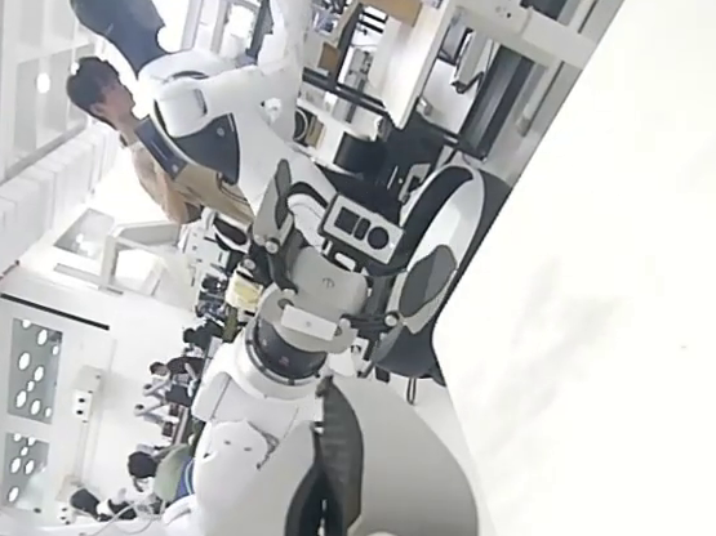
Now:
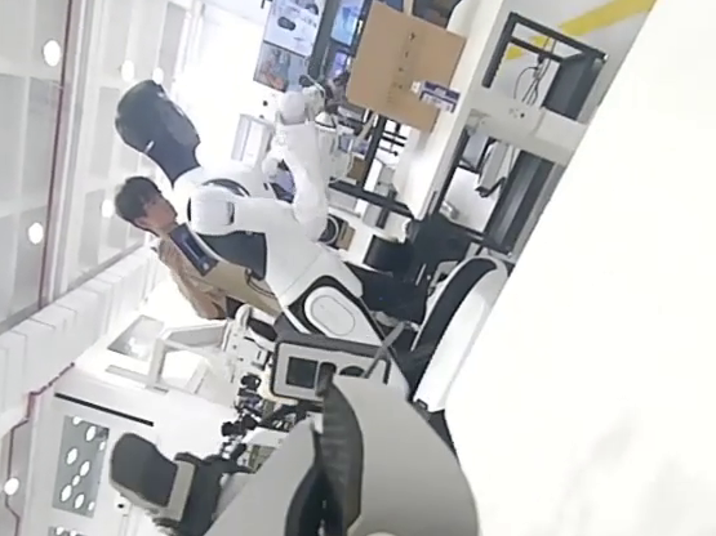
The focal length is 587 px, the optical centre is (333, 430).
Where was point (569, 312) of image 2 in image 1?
[555, 254]
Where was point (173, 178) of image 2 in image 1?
[137, 68]
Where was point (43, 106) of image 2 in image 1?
out of view
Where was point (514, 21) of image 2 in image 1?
out of view
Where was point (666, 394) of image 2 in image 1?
[636, 340]
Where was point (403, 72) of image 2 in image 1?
out of view
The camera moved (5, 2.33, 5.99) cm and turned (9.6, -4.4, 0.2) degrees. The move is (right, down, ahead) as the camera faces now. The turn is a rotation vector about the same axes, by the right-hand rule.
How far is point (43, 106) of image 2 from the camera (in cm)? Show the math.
Same point in image 1: out of view, so can't triangulate
Estimated depth ~ 494.4 cm
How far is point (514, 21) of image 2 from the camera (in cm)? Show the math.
Same point in image 1: out of view, so can't triangulate
Estimated depth ~ 198.6 cm
